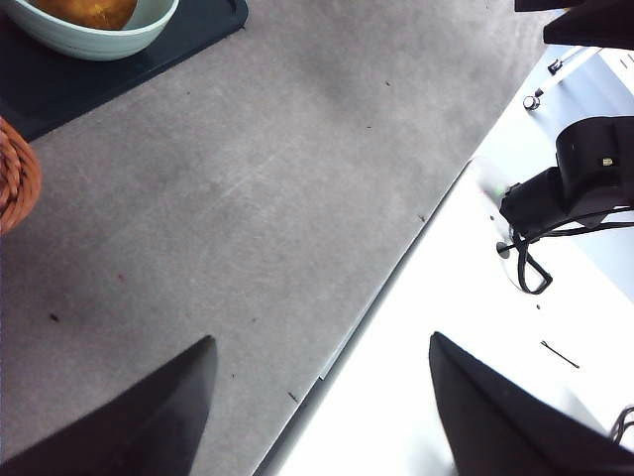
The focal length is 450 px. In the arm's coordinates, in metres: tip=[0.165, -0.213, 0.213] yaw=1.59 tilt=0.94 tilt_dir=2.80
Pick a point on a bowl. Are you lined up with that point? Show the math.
Bowl: at (88, 45)
Spot straight below the gripper: (190, 423)
Error right in the picture ≈ -0.104 m
Error up in the picture ≈ 0.215 m
Picture right, in the arm's axes = (cos(yaw), sin(yaw)) = (cos(1.59), sin(1.59)) = (-0.019, 1.000)
Picture up, in the arm's axes = (-sin(yaw), cos(yaw)) = (-1.000, -0.019)
Move = error right * picture right + error up * picture up = -0.104 * (-0.019, 1.000) + 0.215 * (-1.000, -0.019) = (-0.213, -0.108) m
Goal = tip + move = (0.165, -0.213) + (-0.213, -0.108) = (-0.048, -0.321) m
Distance to move = sqrt((-0.213)^2 + (-0.108)^2) = 0.239 m
Lined up (within 0.02 m)? 0.239 >= 0.02, so no
